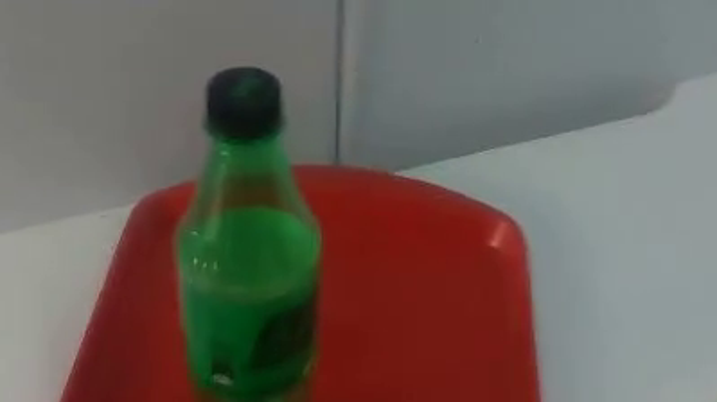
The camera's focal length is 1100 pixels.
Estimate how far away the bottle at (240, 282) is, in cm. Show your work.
Actual span ≈ 5.6 cm
Edge pixels: (181, 281), (317, 284)
Apparent span = √((317 − 181)² + (284 − 281)²) = 136 px
Depth = focal length × actual span ÷ apparent span = 1100 × 5.6 ÷ 136 = 45.3 cm
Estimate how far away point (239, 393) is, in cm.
47.7
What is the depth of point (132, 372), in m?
0.61
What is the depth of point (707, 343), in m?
0.65
